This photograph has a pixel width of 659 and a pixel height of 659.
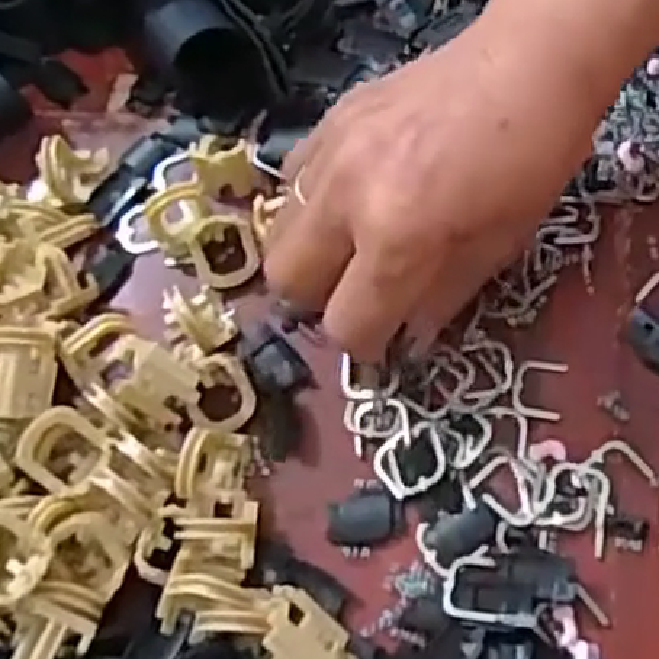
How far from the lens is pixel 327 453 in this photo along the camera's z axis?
0.33m

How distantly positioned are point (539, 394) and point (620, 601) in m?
0.06

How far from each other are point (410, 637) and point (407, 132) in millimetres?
144

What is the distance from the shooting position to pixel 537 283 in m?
0.33

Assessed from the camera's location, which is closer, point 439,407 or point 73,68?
point 439,407

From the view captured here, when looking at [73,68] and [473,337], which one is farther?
[73,68]

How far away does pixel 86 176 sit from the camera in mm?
383

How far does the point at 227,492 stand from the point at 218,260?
0.08m

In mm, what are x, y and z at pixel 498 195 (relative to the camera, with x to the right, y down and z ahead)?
(47, -37, 272)

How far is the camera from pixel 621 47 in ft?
0.87

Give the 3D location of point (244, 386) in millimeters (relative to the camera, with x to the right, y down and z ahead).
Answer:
(-26, 17, 335)

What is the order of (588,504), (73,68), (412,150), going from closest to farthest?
(412,150), (588,504), (73,68)

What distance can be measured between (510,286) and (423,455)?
6.1cm

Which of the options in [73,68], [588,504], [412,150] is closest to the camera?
[412,150]

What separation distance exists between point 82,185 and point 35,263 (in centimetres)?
4.7

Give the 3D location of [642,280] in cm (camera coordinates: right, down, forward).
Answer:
(10.3, -1.6, 32.1)

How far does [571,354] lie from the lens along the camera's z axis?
32.0 cm

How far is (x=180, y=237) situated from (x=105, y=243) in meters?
0.03

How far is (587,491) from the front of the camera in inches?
11.86

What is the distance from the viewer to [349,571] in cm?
31.3

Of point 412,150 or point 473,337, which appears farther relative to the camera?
point 473,337

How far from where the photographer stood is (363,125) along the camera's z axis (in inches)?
11.06

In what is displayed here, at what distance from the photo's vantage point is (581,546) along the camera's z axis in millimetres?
298
